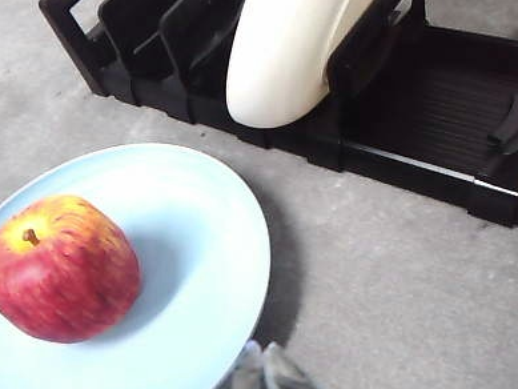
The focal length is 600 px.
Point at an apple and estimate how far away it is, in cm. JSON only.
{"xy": [60, 268], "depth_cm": 27.8}
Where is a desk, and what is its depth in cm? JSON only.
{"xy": [440, 317], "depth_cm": 28.7}
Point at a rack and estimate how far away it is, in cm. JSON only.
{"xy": [426, 105], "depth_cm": 35.9}
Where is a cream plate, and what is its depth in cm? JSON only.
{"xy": [300, 17], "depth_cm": 23.8}
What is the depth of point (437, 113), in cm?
35.3
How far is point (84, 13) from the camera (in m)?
0.52
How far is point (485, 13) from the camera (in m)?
0.40
